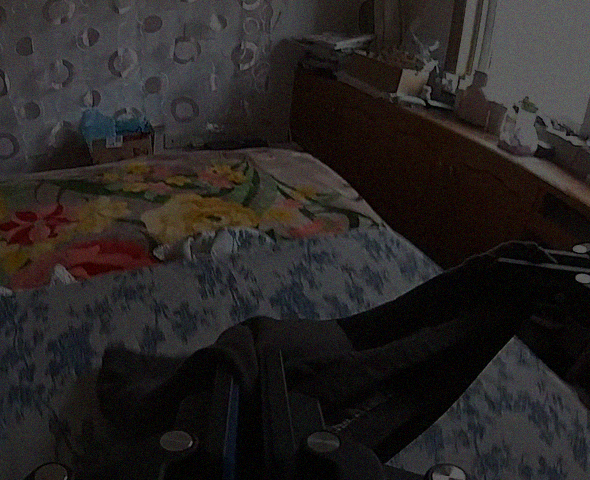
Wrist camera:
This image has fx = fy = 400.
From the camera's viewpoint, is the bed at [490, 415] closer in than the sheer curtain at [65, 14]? Yep.
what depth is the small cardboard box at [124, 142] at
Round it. 5 ft.
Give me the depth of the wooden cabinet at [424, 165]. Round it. 5 ft.
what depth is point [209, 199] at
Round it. 4 ft.
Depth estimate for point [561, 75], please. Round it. 5 ft.
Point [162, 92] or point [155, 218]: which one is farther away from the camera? Point [162, 92].
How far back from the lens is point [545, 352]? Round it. 4 ft.
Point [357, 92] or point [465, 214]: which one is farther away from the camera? Point [357, 92].
